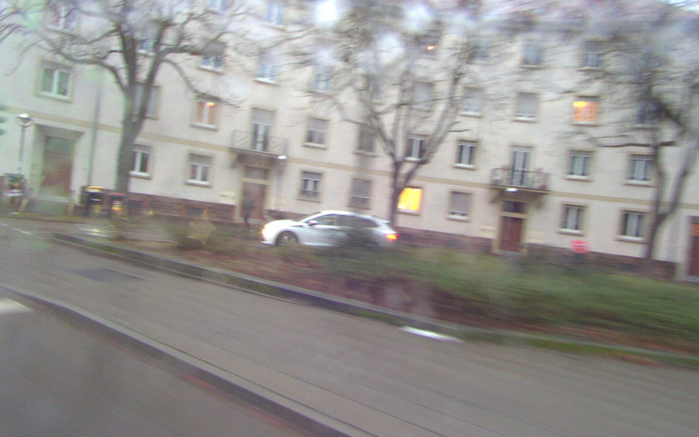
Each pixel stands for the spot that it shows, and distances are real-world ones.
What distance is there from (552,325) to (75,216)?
59.0 ft

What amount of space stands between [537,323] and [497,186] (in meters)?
19.2

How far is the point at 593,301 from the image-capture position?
18.9ft

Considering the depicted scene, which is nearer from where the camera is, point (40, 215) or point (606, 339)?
point (606, 339)

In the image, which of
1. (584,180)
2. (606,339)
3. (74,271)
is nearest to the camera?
(606,339)

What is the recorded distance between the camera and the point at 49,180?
67.0 feet

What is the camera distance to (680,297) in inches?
267

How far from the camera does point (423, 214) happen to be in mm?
24688

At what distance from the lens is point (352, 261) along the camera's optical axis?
7.53 meters

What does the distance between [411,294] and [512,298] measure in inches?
53.0

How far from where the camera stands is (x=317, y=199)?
24.4m

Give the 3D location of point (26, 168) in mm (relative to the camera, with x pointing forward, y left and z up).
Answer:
(19323, 15007, 2227)

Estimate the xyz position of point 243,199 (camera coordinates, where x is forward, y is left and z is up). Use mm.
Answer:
(23606, 6037, 1031)

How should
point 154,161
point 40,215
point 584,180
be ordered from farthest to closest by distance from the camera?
1. point 584,180
2. point 154,161
3. point 40,215

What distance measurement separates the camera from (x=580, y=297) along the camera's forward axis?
5609mm

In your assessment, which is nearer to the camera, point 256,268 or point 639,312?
point 639,312

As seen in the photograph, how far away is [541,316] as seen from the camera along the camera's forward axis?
561cm

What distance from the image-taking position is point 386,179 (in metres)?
24.6

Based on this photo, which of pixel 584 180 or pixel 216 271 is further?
pixel 584 180

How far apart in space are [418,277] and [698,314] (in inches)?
157

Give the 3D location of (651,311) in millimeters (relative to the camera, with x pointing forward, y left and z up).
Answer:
(5215, -3868, -1140)

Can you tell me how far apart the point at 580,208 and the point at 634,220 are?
108 inches

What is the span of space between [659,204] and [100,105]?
26890mm
